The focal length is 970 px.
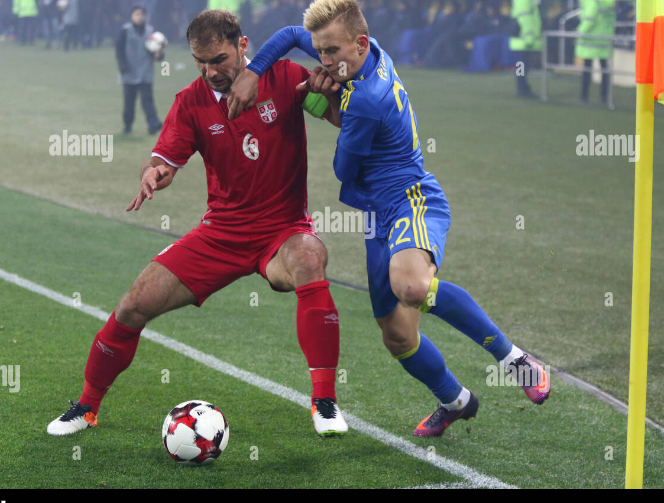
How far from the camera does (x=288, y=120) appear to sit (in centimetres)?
437

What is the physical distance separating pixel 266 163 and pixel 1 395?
5.87 ft

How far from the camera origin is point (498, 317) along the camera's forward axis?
6452 mm

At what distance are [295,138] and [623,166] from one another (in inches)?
345

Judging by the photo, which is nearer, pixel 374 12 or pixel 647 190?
pixel 647 190

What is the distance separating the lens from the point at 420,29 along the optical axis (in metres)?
24.4

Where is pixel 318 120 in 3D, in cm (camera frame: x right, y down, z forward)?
(-24, -234, 1727)

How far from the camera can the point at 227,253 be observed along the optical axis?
4.31 meters

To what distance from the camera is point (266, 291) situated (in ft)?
23.4

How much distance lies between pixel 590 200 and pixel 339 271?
12.2 ft

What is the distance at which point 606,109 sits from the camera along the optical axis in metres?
16.7

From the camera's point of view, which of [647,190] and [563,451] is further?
[563,451]

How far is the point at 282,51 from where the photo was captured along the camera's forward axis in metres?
4.33

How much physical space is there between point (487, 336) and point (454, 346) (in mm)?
1682

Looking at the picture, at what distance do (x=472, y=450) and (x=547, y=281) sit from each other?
332 cm

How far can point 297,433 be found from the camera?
174 inches

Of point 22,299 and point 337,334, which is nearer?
point 337,334

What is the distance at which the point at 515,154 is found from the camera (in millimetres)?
12963

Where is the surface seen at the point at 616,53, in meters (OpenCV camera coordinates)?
(5.65, -3.93, 19.13)

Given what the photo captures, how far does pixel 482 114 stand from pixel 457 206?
22.6ft

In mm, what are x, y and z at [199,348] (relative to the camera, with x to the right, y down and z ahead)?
(-780, 571, 5717)
